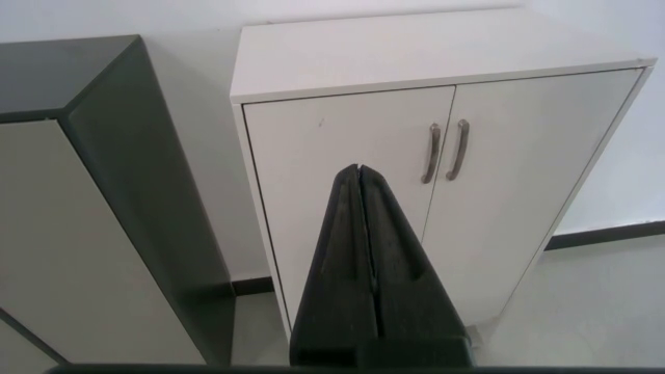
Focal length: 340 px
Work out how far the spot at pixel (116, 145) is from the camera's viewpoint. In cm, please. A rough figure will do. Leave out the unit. 48
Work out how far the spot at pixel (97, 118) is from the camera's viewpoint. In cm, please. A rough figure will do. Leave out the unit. 44
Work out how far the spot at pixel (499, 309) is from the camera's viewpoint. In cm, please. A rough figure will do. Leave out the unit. 96
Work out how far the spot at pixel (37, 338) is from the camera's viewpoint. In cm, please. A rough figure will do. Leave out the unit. 64
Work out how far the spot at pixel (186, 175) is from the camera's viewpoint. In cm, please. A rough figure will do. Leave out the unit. 75
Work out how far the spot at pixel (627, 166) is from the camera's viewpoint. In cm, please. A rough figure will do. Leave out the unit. 105
